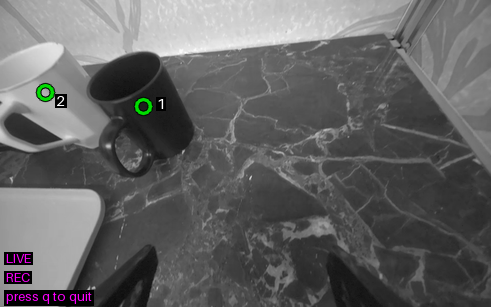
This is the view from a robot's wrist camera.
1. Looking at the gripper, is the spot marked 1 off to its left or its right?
left
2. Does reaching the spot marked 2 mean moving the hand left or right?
left
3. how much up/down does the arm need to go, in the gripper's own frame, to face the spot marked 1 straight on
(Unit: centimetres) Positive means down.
-5.0
